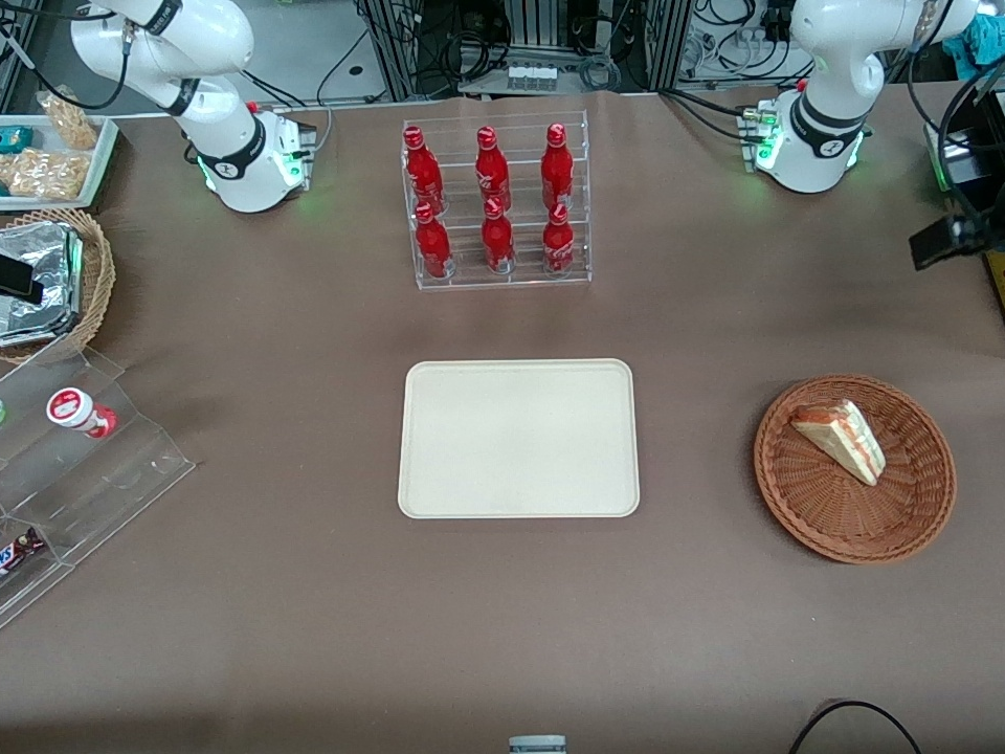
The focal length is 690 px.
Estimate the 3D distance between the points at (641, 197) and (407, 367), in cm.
53.3
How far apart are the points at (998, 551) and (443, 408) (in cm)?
86.4
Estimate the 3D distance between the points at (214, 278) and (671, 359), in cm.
83.4
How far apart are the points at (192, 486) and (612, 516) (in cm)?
67.2
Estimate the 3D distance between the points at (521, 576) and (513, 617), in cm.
5.9
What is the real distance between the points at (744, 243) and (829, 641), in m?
0.665
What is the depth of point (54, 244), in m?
1.205
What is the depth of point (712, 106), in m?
1.334
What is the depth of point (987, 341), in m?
1.137
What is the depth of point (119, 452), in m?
1.125
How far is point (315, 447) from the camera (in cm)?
112.5
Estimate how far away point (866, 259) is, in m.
1.210
